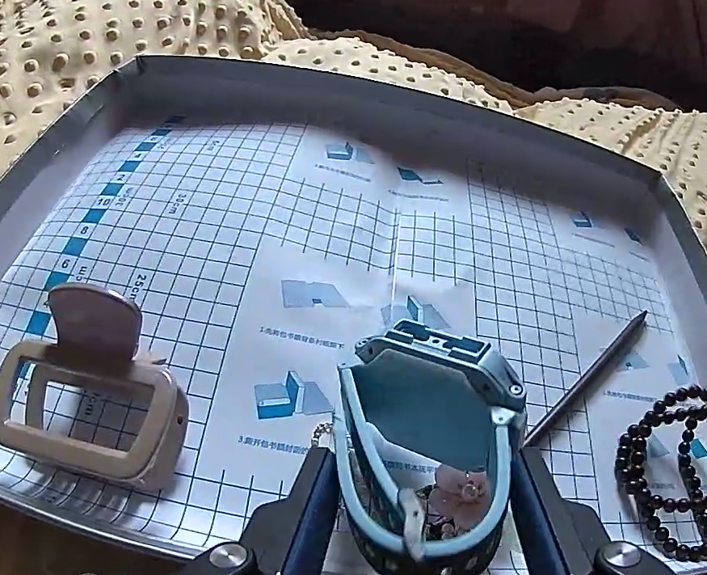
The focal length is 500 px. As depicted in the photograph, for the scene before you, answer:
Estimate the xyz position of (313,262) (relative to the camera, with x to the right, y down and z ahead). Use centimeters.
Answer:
(-1.7, -1.1, 21.3)

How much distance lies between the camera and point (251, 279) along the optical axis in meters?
0.200

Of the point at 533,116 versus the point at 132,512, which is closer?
the point at 132,512

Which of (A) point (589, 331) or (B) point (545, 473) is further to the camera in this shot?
(A) point (589, 331)

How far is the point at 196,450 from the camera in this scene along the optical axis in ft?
0.500

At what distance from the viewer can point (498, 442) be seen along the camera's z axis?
0.367 ft

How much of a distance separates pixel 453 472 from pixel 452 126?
21.5 cm

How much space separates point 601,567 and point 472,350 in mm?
79

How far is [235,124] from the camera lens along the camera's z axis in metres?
0.271

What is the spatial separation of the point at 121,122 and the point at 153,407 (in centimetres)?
20.4

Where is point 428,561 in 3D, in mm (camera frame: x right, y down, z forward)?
(15, 57, 93)

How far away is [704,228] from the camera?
29.2cm

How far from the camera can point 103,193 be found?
22.1cm

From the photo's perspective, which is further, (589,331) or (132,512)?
(589,331)

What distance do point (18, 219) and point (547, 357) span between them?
0.817 ft

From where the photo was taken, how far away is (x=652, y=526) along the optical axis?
147 millimetres

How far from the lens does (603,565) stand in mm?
66
